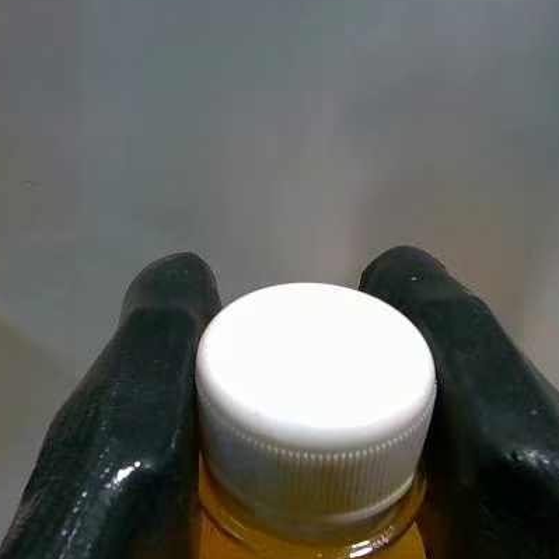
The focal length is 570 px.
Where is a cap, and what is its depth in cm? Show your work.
Position in the image: (315, 377)
Opposite edges: (315, 283), (315, 534)
Size in pixels = 534 - 283 = 251 px
Physical size ≈ 2.9 cm
Depth = focal length * physical size / size in pixels = 570 * 2.9 / 251 = 6.6 cm
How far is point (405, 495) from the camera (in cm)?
6.7
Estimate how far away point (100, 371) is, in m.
0.064
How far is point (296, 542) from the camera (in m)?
0.064
